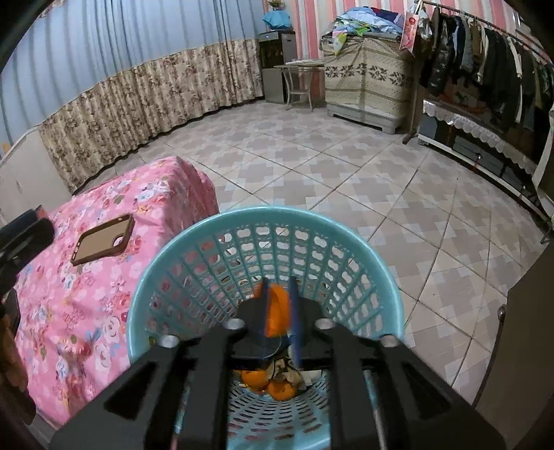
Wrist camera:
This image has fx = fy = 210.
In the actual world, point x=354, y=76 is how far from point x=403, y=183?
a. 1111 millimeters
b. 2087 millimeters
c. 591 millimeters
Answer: a
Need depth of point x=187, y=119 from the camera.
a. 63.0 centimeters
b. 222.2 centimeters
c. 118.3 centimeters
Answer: b
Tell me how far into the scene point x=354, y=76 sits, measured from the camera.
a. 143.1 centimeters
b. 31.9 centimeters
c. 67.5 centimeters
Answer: a
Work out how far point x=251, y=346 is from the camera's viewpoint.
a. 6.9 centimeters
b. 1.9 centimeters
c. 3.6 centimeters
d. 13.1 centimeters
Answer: a
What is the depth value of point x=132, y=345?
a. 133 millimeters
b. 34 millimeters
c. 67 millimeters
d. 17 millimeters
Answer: a
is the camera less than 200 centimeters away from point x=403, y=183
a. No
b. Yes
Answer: b
